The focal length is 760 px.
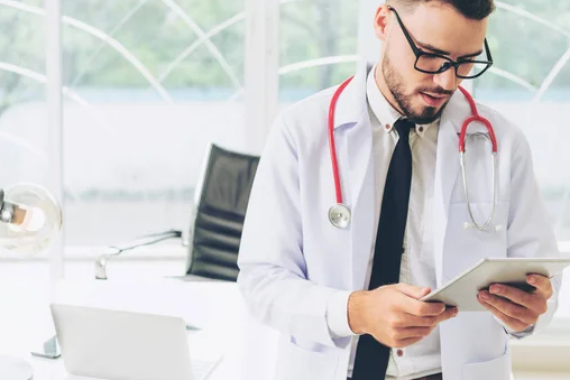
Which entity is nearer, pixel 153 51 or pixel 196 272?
pixel 196 272

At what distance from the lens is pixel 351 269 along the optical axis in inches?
51.5

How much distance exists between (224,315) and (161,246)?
8.44 feet

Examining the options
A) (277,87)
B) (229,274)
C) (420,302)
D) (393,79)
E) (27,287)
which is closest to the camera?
(420,302)

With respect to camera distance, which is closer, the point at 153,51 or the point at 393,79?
the point at 393,79

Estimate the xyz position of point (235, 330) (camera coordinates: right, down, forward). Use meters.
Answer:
(-0.13, 0.36, 1.94)

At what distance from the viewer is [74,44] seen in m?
4.29

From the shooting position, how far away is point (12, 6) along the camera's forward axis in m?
4.22

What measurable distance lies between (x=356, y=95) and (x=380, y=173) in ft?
0.51

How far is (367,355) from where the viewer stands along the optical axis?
4.29ft

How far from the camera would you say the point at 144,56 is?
425cm

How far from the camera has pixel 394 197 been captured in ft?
4.43

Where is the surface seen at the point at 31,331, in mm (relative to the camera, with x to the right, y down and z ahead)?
(-667, 373, 2017)

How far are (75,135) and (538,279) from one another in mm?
4070

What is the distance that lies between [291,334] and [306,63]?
228cm

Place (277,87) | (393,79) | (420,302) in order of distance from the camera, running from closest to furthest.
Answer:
(420,302) → (393,79) → (277,87)

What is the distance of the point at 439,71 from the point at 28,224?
0.91 m

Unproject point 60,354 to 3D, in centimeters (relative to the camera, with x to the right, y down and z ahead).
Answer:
(-53, 39, 179)

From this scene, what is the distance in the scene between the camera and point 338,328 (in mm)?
1252

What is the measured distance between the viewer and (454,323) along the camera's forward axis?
1315mm

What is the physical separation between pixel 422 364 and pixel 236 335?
0.69 metres

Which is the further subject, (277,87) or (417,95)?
(277,87)

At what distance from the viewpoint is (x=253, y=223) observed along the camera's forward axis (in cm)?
136
